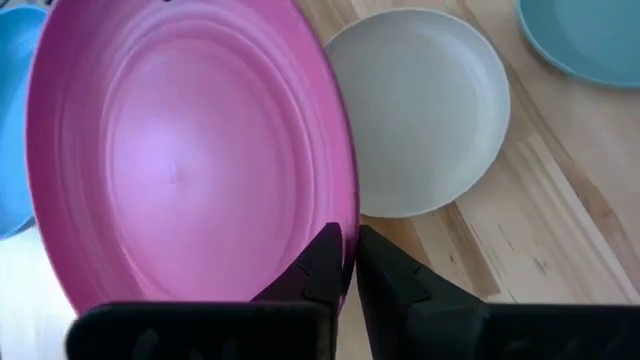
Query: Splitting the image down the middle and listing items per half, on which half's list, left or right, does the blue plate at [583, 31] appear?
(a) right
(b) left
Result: (a) right
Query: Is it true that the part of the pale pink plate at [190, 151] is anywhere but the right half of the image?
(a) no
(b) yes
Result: (b) yes
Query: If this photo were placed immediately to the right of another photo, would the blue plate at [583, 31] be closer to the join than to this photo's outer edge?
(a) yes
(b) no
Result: (b) no
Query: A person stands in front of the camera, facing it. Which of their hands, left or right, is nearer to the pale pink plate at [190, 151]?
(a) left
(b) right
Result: (b) right
